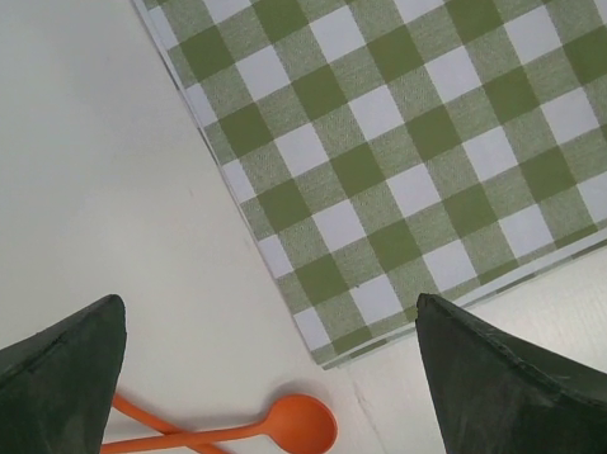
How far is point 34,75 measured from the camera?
11.73 inches

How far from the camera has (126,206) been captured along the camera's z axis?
0.994 ft

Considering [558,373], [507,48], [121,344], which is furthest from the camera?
[507,48]

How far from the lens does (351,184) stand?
0.298m

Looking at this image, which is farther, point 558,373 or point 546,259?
point 546,259

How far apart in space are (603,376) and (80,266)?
11.55 inches

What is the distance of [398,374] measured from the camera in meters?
0.306

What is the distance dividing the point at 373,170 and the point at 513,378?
21.5 cm

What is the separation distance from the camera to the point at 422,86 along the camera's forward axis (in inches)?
11.50

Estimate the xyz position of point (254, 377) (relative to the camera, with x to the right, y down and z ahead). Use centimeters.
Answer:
(-3.1, 9.6, 30.9)

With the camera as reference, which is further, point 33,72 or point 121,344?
point 33,72

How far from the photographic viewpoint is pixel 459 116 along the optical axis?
0.961ft

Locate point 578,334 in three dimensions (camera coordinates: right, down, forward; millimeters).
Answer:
(165, 65, 301)

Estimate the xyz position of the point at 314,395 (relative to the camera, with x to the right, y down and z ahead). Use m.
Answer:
(0.007, 0.106, 0.309)

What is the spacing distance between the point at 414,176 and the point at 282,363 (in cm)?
14.0

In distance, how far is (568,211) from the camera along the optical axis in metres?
0.295

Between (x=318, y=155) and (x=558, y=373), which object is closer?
(x=558, y=373)

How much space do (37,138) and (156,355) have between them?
15.6 centimetres

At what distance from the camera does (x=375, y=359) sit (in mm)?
306

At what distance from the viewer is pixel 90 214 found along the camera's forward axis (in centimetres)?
30.4

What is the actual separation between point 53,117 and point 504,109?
0.270m

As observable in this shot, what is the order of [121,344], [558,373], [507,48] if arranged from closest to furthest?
[558,373] → [121,344] → [507,48]

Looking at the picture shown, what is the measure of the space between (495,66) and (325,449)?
0.248 metres
